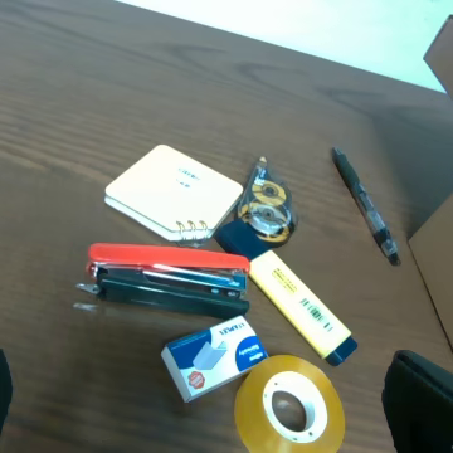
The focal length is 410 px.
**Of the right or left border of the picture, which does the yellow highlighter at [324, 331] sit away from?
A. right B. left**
B

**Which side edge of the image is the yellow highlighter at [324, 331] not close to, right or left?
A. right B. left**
B

